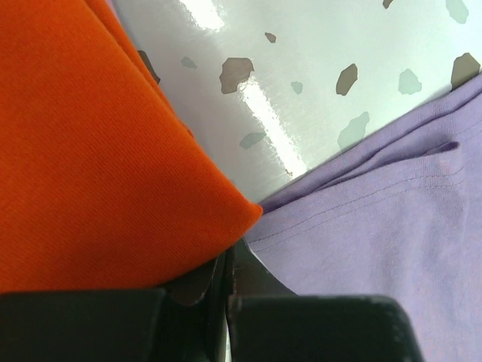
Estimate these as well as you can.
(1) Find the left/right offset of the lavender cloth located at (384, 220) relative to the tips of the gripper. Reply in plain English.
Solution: The TCP must translate sideways to align with the lavender cloth located at (384, 220), by 0.085 m right.
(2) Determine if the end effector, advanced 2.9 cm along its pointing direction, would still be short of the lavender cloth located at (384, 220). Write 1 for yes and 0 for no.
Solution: 0
